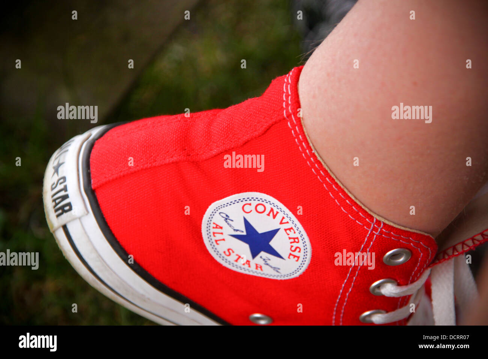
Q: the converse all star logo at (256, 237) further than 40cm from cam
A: no
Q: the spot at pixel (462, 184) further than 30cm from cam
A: no
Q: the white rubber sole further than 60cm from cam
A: no
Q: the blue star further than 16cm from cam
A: yes
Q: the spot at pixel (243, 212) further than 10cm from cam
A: yes
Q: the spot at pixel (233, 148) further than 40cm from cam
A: no
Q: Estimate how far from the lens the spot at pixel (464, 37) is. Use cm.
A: 22
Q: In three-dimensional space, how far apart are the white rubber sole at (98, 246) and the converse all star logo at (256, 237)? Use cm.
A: 8
